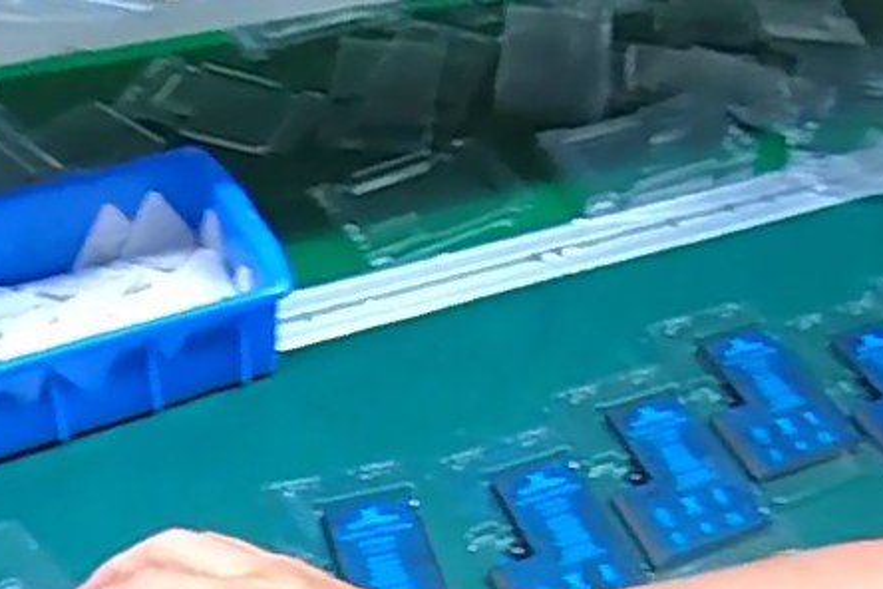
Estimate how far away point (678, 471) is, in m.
0.57
